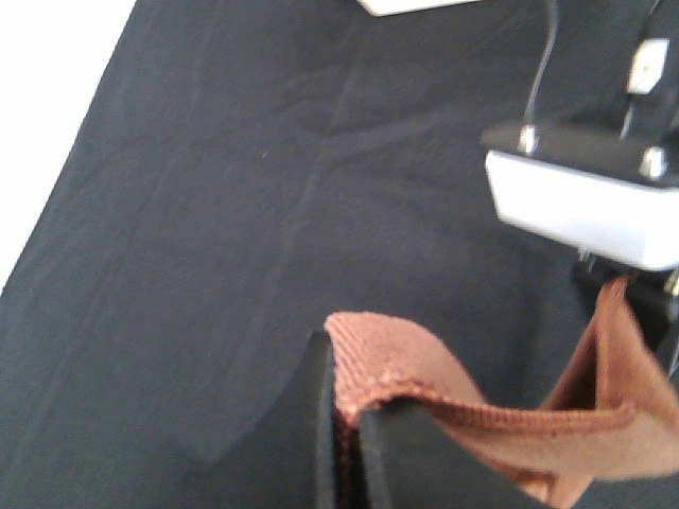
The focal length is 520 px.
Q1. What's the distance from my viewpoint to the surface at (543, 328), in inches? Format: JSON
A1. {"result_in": 18}

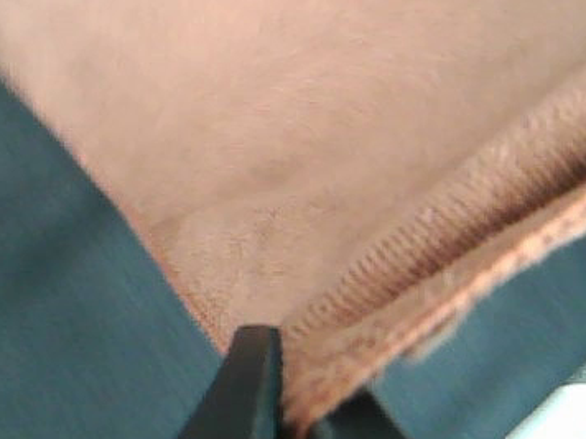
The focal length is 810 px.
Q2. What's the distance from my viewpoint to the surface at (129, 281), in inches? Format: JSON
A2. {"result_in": 17}

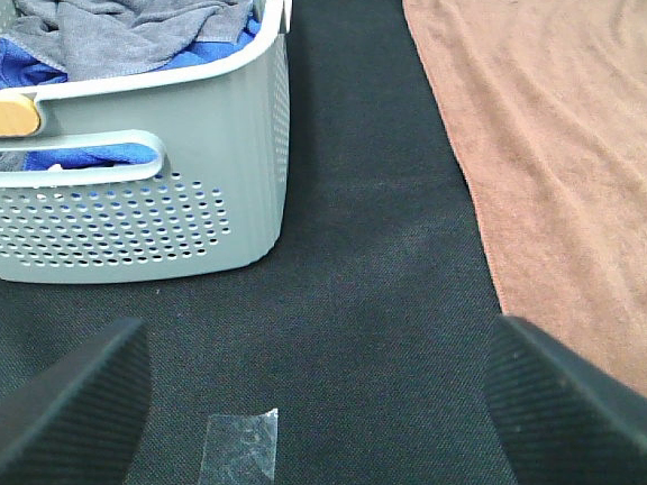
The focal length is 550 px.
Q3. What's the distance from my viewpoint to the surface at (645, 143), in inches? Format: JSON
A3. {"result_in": 19}

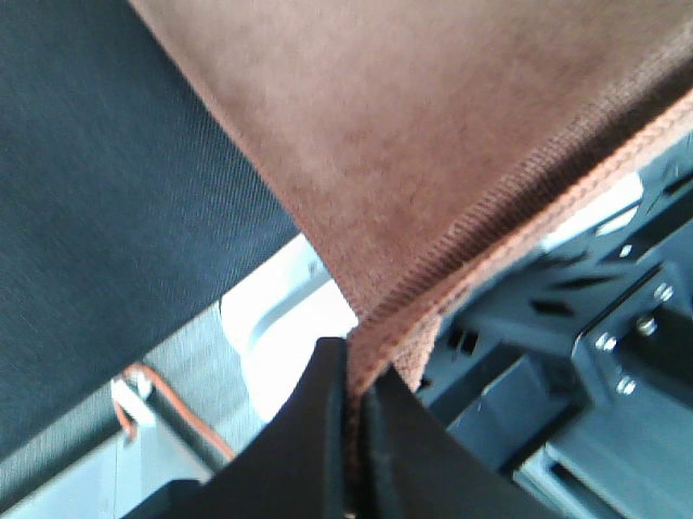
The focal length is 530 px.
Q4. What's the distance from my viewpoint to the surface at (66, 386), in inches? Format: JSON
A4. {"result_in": 10}

